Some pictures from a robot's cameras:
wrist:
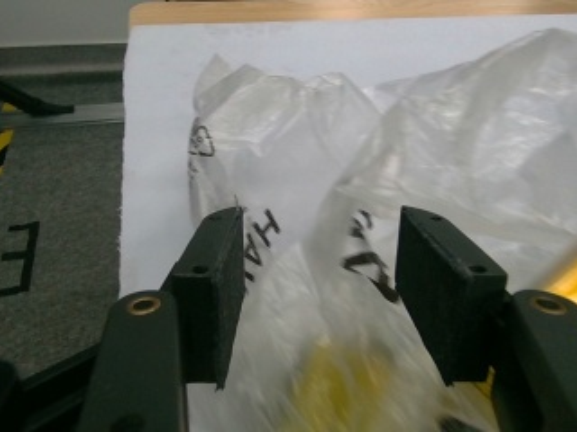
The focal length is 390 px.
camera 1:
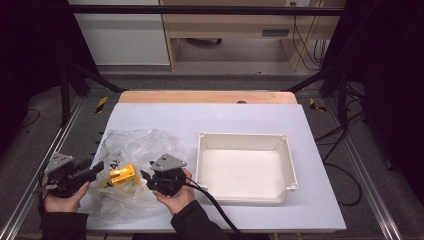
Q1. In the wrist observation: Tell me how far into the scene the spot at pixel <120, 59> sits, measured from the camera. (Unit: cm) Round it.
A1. ~136 cm

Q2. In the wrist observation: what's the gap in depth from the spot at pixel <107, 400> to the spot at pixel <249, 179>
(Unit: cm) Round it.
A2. ~15 cm

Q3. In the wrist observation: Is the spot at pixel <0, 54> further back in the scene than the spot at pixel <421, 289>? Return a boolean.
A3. True

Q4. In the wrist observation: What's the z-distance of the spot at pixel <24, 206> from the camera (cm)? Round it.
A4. ~98 cm

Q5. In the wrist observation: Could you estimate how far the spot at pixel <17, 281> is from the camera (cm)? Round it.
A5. ~86 cm

